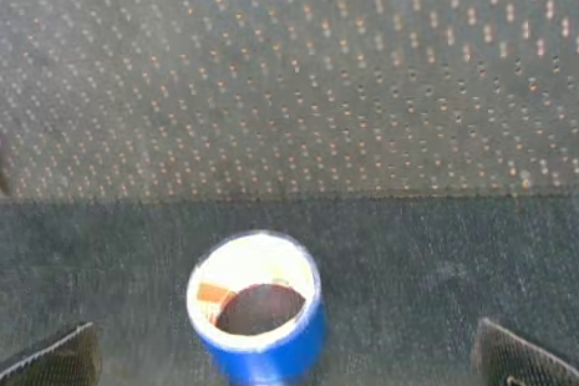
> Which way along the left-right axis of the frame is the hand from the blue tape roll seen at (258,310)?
Right
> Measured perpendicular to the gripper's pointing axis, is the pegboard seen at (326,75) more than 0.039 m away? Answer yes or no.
No
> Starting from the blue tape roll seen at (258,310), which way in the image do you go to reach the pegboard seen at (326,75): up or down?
Up
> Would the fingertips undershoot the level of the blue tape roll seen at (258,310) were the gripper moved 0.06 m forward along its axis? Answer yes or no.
Yes
